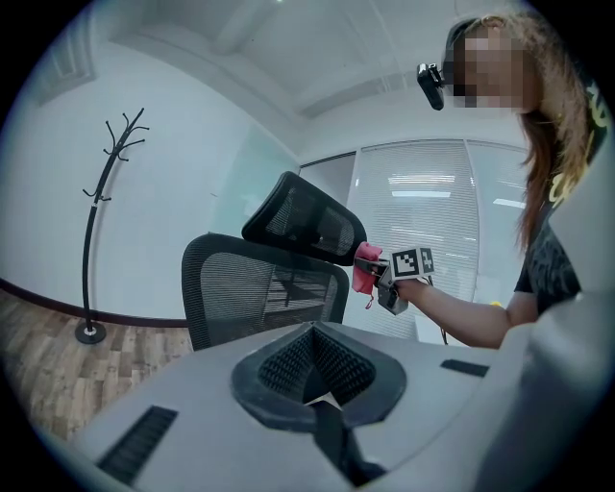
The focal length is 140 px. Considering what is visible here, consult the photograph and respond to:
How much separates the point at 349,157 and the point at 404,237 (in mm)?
1149

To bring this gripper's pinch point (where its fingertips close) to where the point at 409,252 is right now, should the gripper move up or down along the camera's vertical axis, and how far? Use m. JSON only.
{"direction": "up", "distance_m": 0.043}

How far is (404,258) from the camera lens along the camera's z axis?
0.268 metres

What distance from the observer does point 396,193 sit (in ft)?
3.735

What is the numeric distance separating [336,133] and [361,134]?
1.325 feet

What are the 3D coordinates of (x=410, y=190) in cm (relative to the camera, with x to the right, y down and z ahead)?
(87.5, -48.9, 106.4)

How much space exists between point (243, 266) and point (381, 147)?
1734 millimetres

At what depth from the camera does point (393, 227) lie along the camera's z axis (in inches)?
43.71

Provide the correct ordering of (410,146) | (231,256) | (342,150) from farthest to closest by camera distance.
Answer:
(342,150)
(410,146)
(231,256)

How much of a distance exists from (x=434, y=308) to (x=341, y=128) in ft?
7.507

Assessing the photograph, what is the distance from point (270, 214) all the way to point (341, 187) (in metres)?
1.476

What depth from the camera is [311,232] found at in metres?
0.375

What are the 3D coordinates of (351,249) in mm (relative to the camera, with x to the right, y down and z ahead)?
(127, 7, 436)

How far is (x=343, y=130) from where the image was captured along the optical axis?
163.1cm

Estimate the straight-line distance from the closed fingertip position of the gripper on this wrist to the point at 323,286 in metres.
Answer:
0.392

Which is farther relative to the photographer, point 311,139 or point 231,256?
point 311,139

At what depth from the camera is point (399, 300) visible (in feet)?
1.006

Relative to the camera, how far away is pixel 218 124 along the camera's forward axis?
109.9cm

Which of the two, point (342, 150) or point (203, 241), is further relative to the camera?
point (342, 150)

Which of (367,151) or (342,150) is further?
(342,150)

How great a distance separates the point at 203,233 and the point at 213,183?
51.2 centimetres

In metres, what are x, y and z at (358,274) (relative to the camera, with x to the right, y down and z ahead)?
(0.137, 0.076, 0.388)

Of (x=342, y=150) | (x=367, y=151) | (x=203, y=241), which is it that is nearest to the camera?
(x=203, y=241)

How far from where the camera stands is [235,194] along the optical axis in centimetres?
139.4

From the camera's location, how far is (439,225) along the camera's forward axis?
889 mm

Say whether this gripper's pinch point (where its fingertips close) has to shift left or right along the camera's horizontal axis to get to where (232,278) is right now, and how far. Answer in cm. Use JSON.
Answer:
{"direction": "left", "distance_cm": 17.7}

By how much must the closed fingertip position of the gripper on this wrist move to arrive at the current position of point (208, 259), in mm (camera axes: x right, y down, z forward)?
(-212, -27, 146)
